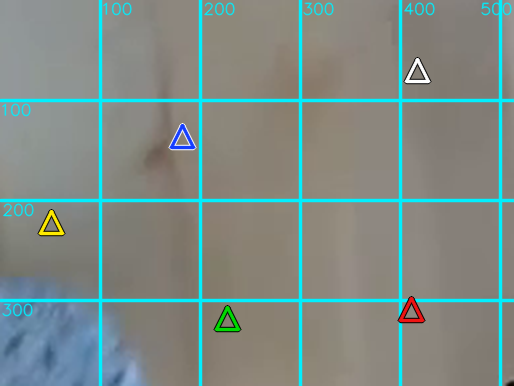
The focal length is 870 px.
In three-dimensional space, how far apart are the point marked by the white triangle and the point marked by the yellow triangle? around 10.2 cm
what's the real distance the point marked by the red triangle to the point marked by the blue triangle around 7.5 cm
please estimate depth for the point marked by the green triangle around 22.7 cm
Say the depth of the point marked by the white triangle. around 23.5 cm
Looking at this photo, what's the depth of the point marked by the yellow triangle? around 22.1 cm
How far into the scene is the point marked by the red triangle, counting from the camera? around 23.3 cm
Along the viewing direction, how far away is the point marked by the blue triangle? around 22.6 cm
